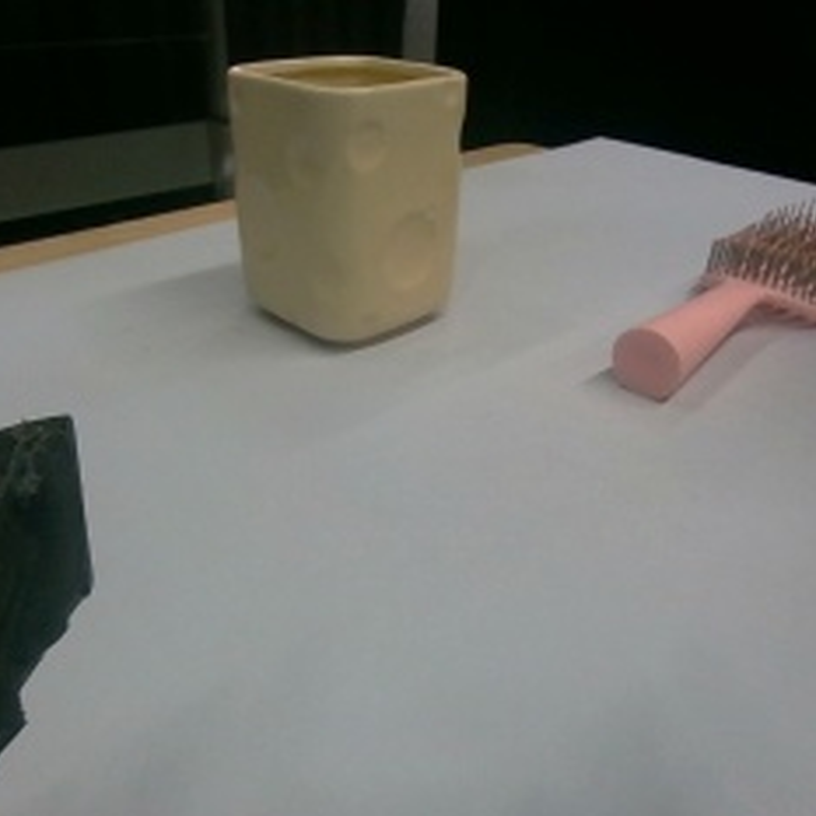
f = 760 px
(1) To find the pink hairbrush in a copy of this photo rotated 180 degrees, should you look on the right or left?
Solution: left
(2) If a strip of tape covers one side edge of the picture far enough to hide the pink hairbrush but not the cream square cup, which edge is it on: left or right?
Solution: right
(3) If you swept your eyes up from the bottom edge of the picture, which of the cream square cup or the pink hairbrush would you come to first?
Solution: the pink hairbrush
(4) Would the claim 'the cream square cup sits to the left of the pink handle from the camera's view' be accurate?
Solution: yes
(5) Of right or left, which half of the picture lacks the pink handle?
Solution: left
